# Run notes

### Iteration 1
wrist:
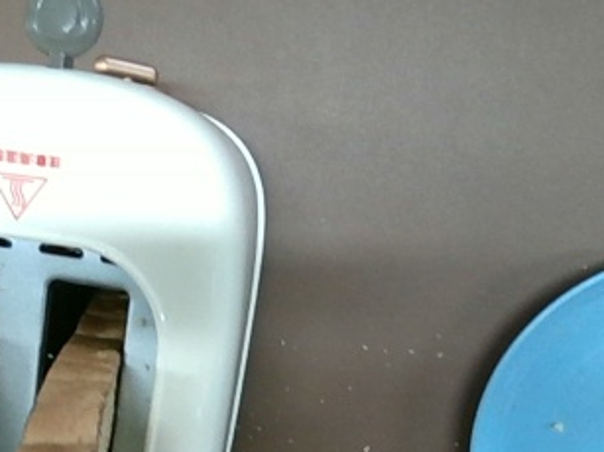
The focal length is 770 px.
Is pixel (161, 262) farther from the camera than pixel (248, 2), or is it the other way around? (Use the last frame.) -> pixel (248, 2)
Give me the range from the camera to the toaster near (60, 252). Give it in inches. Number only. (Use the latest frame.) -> 8.7

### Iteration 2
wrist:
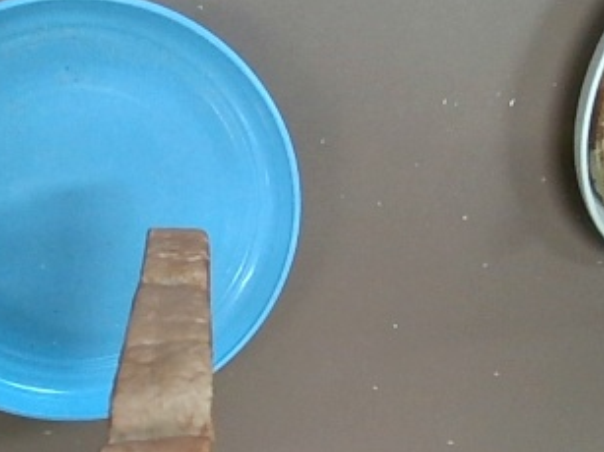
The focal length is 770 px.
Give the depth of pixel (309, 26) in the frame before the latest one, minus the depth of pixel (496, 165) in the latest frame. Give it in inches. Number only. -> -2.2
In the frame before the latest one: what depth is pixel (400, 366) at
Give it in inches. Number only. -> 15.2
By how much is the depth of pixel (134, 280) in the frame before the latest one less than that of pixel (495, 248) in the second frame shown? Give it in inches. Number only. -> 9.0
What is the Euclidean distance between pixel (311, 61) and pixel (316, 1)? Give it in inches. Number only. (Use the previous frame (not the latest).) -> 1.1
